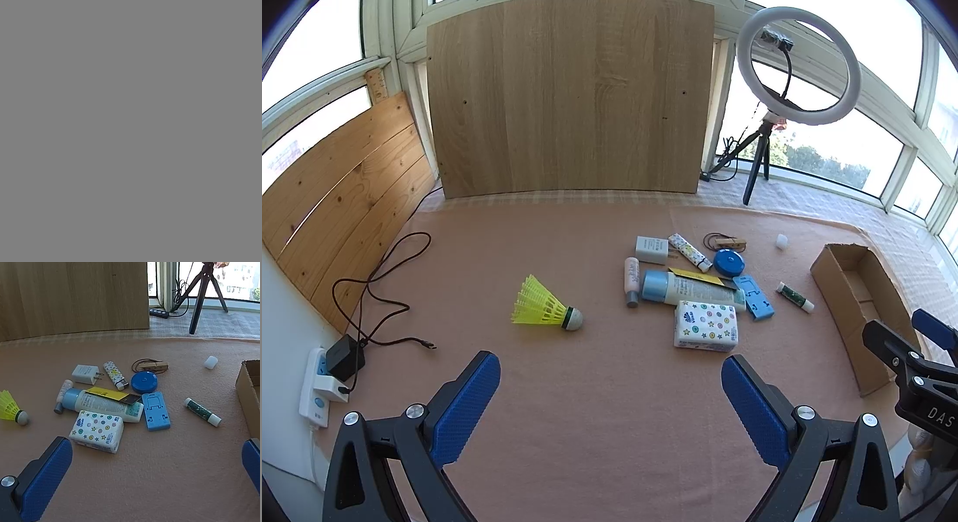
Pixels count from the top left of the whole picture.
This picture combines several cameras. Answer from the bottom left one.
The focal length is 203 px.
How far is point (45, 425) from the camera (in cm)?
32.5
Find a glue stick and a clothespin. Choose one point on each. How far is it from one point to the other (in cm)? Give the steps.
Glue stick: pixel (202, 412), depth ≈ 32.6 cm
Clothespin: pixel (153, 366), depth ≈ 40.8 cm
Difference in the image plane ≈ 11.4 cm
Depth difference = 40.8 - 32.6 = 8.2 cm
Total distance = √(difference in the image plane² + depth difference²) = √(11.4² + 8.2²) = 14.0 cm
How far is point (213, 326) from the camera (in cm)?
54.4
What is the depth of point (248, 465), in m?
0.09
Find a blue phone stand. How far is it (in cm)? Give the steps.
Location: (156, 411)
Opposite edges: (144, 413), (166, 409)
Apparent size = √((166 - 144)² + (413 - 409)²) = 22 px
True size ≈ 3.8 cm
Depth = focal length · true size / apparent size = 203 · 3.8 / 22 = 35.1 cm
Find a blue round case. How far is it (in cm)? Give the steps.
Location: (144, 382)
Opposite edges: (130, 382), (157, 382)
Apparent size = 157 - 130 = 27 px
True size ≈ 5.1 cm
Depth = focal length · true size / apparent size = 203 · 5.1 / 27 = 38.3 cm
